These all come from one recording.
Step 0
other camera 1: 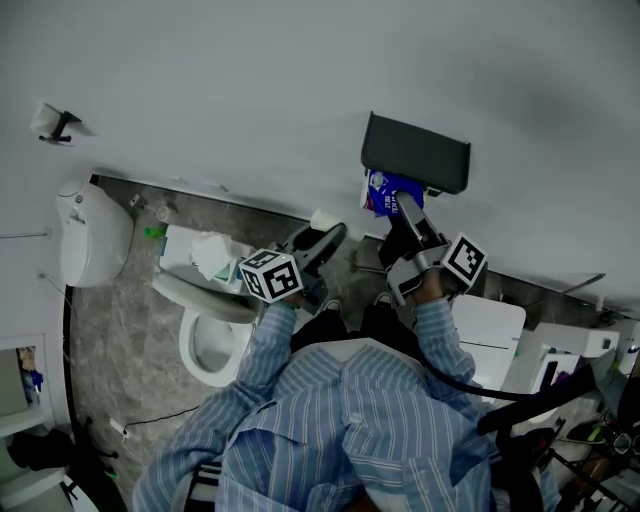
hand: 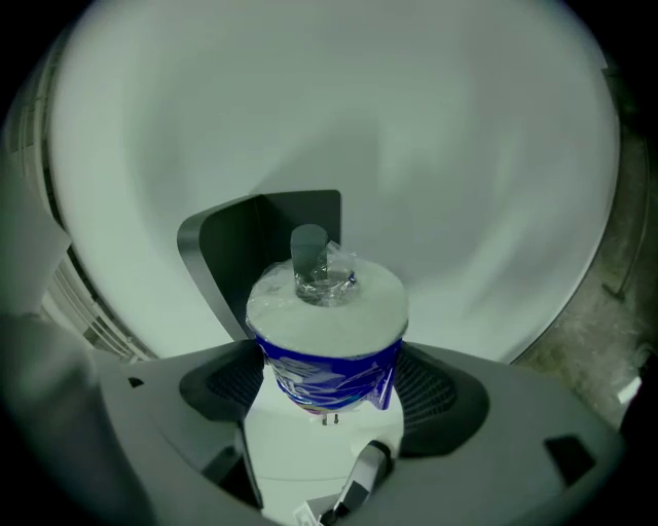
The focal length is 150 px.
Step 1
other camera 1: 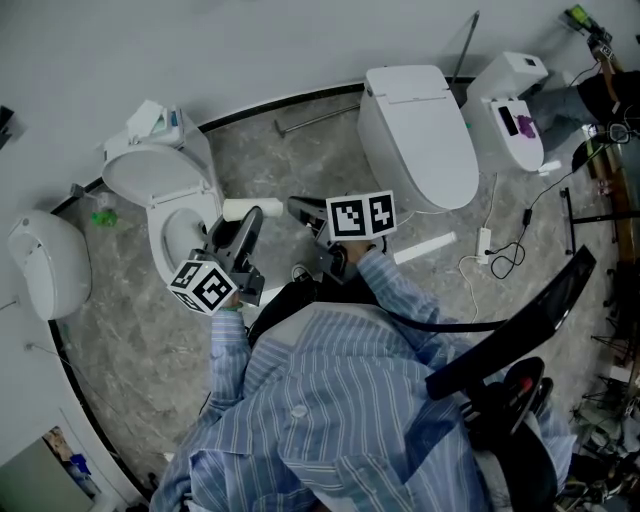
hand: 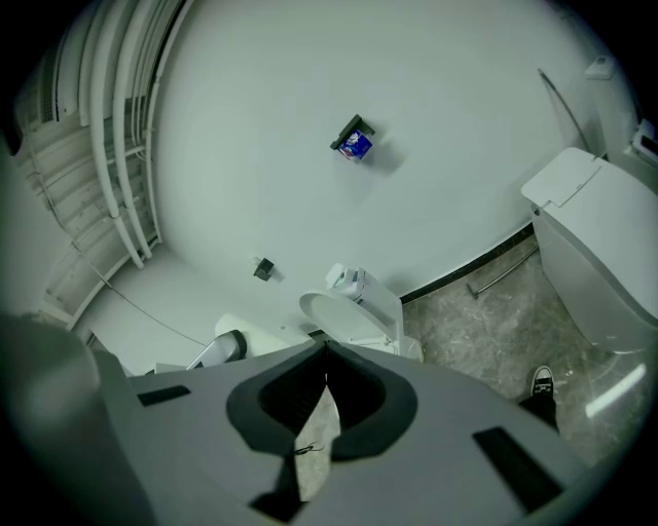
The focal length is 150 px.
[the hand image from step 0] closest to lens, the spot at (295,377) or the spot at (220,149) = The spot at (295,377)
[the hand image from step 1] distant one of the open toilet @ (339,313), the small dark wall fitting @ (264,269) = The small dark wall fitting
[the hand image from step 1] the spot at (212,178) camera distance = 845 millimeters
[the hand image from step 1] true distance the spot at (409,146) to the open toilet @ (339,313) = 824 millimeters
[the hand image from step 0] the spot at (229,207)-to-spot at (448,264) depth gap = 70 millimeters
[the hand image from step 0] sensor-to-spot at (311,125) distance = 107 millimeters
